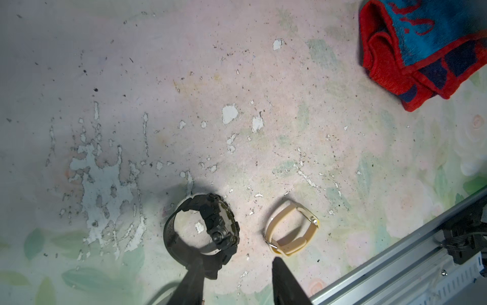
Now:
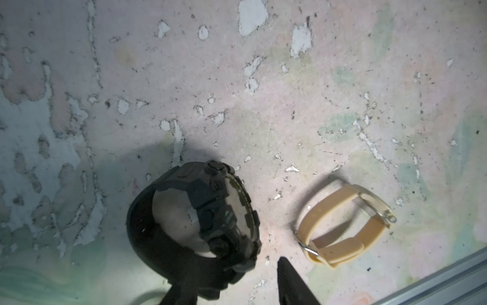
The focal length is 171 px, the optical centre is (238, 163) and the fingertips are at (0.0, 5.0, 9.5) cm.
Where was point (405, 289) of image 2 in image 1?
[347, 275]
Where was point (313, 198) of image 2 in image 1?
[274, 213]
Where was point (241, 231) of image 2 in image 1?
[228, 230]
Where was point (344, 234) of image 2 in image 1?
[297, 236]
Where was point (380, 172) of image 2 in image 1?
[314, 194]
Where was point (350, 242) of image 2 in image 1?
[299, 240]
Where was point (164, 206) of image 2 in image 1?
[181, 223]
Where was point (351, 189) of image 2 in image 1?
[293, 205]
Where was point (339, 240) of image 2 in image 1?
[294, 239]
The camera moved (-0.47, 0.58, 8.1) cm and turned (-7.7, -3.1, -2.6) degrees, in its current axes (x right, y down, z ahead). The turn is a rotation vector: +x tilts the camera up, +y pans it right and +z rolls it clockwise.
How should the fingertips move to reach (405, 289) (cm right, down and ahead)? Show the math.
In image 1: (347, 275)
Lens distortion: small
With the camera's turn undone = (347, 275) rotated by (7.7, 3.1, 2.6) degrees = (347, 252)
Disparity in x = 347 − 405 = -58 px
Pixels from centre = 347 − 238 = 109 px
Depth = (focal length × move right − pixels from centre × move ahead) / disparity = (171 × (-0.47) − 109 × 8.1) / (-58) = (-80.37 − 882.9) / (-58) = -963.27 / (-58) = 16.6 cm
Right of the camera ≈ 16.5 cm
Down from the camera ≈ 11.4 cm
From the fingertips = (right, down, depth) − fingertips = (16.5, 11.4, 16.6) − (0.0, 5.0, 9.5) = (16.5, 6.4, 7.1) cm
Would closing now pinch that exact spot? no
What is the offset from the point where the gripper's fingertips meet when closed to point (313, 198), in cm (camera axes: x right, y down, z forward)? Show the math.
In image 1: (274, 213)
Lens distortion: small
With the camera's turn undone = (274, 213) rotated by (7.7, 3.1, 2.6) degrees = (281, 191)
Disparity in x = 281 − 313 = -32 px
Pixels from centre = 281 − 238 = 43 px
Depth = (focal length × move right − pixels from centre × move ahead) / disparity = (171 × (-0.47) − 43 × 8.1) / (-32) = (-80.37 − 348.3) / (-32) = -428.67 / (-32) = 13.4 cm
Right of the camera = (x − centre x) × depth / focal length = (313 − 238) × 13.4 / 171 = 5.9 cm
Down from the camera = (y − centre y) × depth / focal length = (198 − 163) × 13.4 / 171 = 2.7 cm
From the fingertips = (right, down, depth) − fingertips = (5.9, 2.7, 13.4) − (0.0, 5.0, 9.5) = (5.9, -2.3, 3.9) cm
Would closing now pinch that exact spot? no
